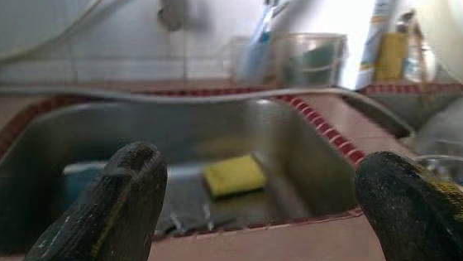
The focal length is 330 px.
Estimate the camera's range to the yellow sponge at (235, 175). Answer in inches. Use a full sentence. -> The yellow sponge at (235, 175) sits 22.6 in from the camera.
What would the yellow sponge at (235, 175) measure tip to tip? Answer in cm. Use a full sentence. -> Measured along its longest side, the yellow sponge at (235, 175) is about 9.7 cm.
